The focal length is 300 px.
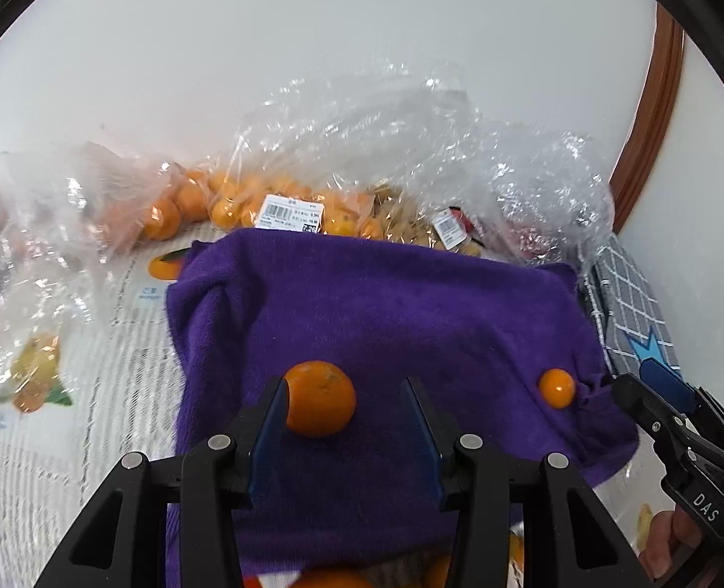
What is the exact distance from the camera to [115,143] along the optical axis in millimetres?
242

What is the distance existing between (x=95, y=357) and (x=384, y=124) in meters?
0.340

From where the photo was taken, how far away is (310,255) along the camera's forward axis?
230 mm

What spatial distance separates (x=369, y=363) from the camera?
0.648ft

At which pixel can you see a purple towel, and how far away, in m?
[399, 330], 0.226 m

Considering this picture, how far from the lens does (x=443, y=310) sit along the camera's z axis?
0.252 metres

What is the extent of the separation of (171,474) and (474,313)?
25.1 cm

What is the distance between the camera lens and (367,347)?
0.207 meters

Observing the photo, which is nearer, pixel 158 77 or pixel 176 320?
pixel 176 320

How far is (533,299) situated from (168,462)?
323 millimetres

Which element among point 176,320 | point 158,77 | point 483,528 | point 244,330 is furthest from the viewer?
point 158,77

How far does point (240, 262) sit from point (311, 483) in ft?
0.475

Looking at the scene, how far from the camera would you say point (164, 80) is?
21.9cm

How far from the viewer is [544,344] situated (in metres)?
0.255

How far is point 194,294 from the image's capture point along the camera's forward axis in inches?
6.28

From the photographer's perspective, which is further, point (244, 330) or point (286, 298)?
point (286, 298)

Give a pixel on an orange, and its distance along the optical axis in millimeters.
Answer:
(319,400), 142 millimeters

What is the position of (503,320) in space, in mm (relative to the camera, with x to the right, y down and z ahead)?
(134, 24, 263)

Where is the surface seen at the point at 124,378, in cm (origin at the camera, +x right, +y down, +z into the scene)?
(-15.0, 5.3, 14.4)
